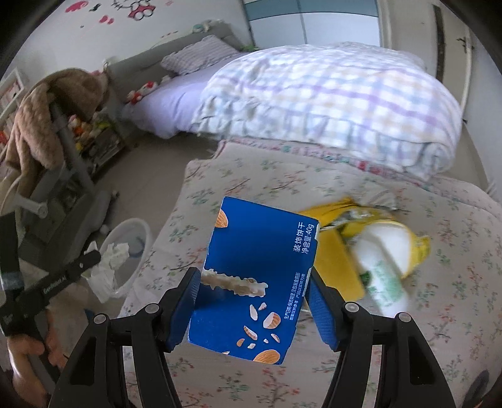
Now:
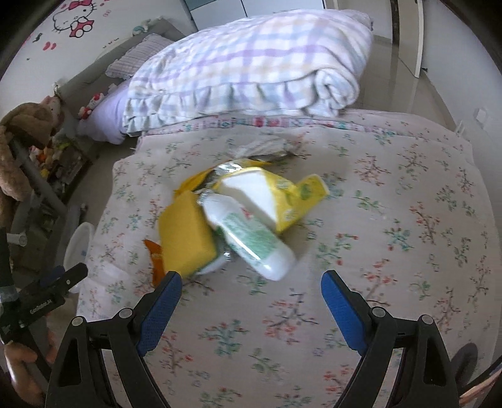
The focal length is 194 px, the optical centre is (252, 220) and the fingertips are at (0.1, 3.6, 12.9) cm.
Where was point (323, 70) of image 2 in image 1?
[437, 144]
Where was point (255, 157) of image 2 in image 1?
[378, 207]
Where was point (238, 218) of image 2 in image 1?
[384, 265]
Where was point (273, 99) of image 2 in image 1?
[385, 150]
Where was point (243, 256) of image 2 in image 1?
[377, 298]
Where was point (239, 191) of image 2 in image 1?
[378, 239]
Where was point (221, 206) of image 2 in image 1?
[372, 253]
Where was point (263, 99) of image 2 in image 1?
[378, 148]
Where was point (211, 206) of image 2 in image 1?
[363, 251]
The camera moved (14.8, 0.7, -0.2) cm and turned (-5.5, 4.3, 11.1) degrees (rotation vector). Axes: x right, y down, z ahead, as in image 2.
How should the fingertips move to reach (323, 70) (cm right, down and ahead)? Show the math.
Same point in image 1: (437, 144)
Lens distortion: too large to triangulate
Depth by eye ≈ 17.7 cm
Right of the camera ≈ 9.0 cm
Down from the camera ≈ -19.0 cm
From the fingertips = (right, down, depth) - fingertips = (9.0, -19.0, 17.7) - (0.1, 3.6, 12.9) = (8.9, -22.6, 4.8) cm
Is that point where the fingertips would close? no
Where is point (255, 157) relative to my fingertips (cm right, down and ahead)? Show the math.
Same point in image 1: (378, 207)
Lens distortion: too large to triangulate
Depth by eye ≈ 24.1 cm
Right of the camera ≈ 0.4 cm
Down from the camera ≈ -8.2 cm
From the fingertips = (right, down, depth) - fingertips = (0.4, -8.2, 24.1) - (0.1, 3.6, 12.9) = (0.3, -11.8, 11.2) cm
Is that point where the fingertips would close? no
